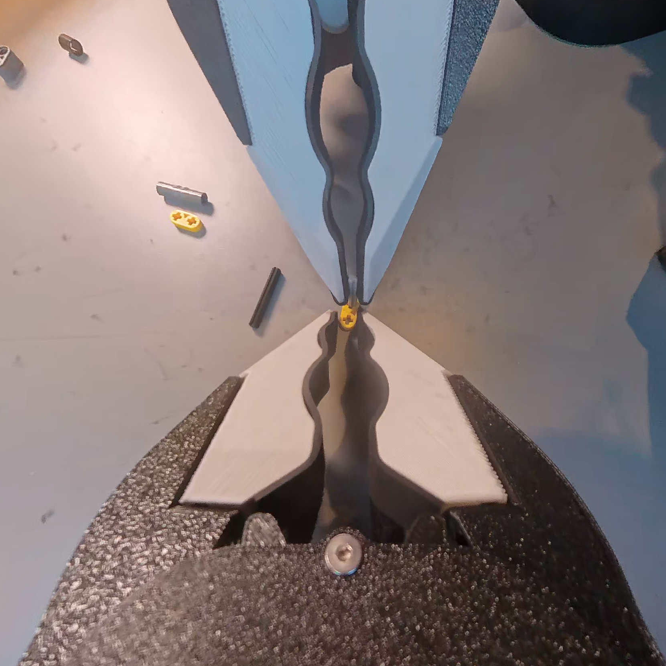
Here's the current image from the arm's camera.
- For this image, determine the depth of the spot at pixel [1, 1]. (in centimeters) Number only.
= 22.0
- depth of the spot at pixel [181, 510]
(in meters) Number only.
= 0.062
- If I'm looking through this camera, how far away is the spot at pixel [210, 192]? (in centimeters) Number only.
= 17.8
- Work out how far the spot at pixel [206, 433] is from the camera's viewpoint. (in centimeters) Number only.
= 7.9
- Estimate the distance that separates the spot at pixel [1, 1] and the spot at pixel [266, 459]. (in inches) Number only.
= 12.9
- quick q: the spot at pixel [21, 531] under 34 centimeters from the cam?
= Yep.
